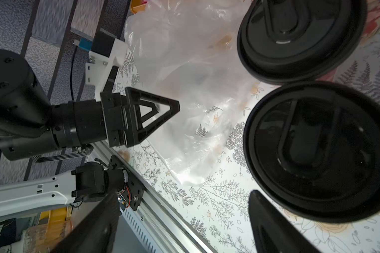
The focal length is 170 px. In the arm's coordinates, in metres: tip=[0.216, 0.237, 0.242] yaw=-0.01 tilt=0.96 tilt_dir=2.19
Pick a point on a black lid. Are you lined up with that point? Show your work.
Black lid: pixel (323, 151)
Going straight down, the gripper lands at: (277, 170)
Error right in the picture ≈ 0.066 m
Error up in the picture ≈ 0.026 m
Picture right, in the arm's axes = (cos(yaw), sin(yaw)) = (cos(-0.01), sin(-0.01)) = (1.000, -0.010)
Picture up, in the arm's axes = (-sin(yaw), cos(yaw)) = (0.010, 1.000)
Move = error right × picture right + error up × picture up = 0.066 × (1.000, -0.010) + 0.026 × (0.010, 1.000) = (0.066, 0.025) m
Target = tip + move = (0.216, 0.237) + (0.066, 0.025) = (0.282, 0.262) m
Distance to move = √(0.066² + 0.025²) = 0.071 m
Lined up (within 0.02 m)? 0.071 ≥ 0.02, so no
